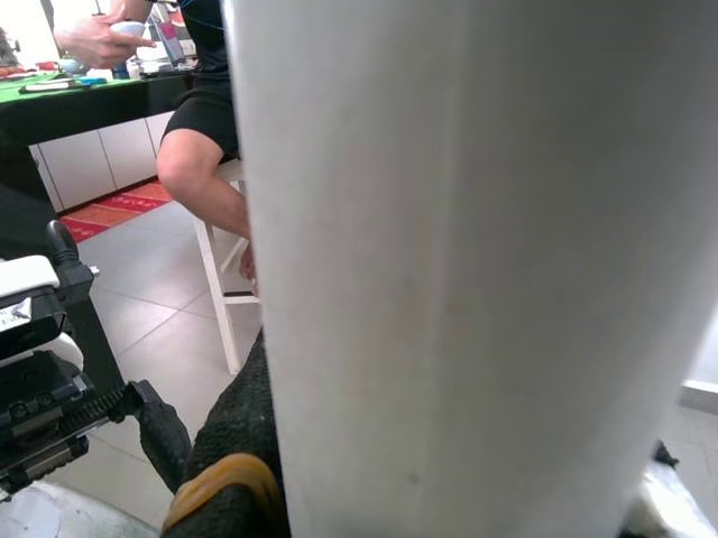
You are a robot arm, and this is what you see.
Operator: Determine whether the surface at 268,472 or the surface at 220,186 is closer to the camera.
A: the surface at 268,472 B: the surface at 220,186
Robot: A: the surface at 268,472
